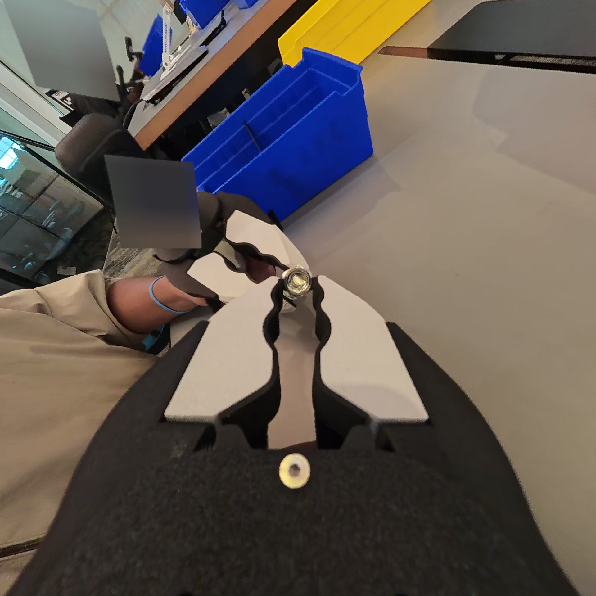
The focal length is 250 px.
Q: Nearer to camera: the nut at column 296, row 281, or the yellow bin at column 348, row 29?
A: That would be the nut.
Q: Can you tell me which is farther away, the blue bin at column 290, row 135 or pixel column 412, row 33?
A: Pixel column 412, row 33 is further.
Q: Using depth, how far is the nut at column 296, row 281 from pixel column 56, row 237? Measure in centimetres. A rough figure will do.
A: Best guess: 473 cm.
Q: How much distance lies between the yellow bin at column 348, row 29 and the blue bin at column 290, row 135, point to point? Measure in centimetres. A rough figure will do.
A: They're about 36 cm apart.
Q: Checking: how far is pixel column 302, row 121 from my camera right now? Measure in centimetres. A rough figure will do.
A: It's 29 cm away.
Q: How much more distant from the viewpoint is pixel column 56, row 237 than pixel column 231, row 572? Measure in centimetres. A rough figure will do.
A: Roughly 338 cm.
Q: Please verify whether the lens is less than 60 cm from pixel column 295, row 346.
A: yep
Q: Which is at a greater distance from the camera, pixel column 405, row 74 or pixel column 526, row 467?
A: I think pixel column 405, row 74.
